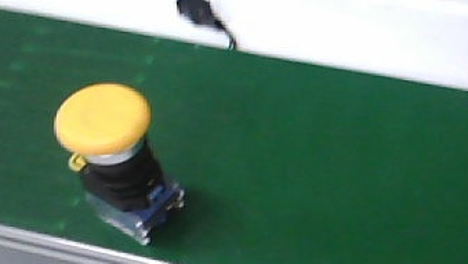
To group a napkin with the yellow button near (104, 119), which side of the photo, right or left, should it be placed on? left
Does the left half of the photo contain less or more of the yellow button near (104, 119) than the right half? more
